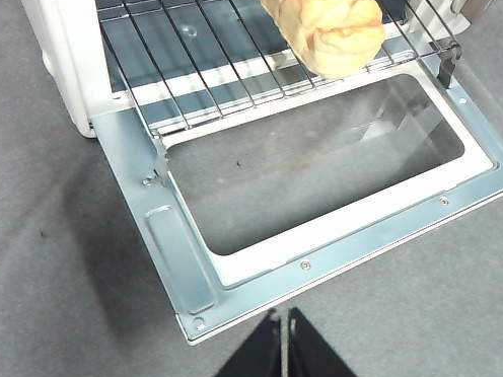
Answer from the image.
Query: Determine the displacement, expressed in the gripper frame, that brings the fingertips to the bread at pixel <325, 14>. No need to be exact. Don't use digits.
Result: Two centimetres right, then nine centimetres up, then twenty centimetres forward
